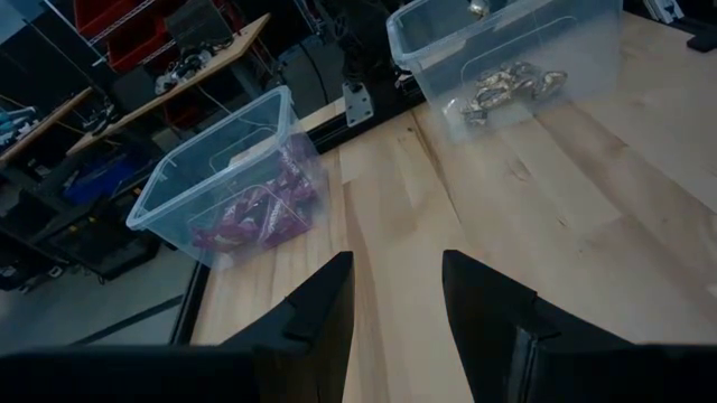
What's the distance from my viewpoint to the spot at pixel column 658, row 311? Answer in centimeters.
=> 26.0 cm.
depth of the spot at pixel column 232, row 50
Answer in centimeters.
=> 235.5 cm.
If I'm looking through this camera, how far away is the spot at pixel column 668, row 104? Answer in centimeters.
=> 37.5 cm.
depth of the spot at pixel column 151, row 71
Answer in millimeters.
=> 2514 mm.
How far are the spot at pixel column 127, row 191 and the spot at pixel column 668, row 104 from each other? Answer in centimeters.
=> 261.1 cm.
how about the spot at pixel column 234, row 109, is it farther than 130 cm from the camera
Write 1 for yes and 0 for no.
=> 1
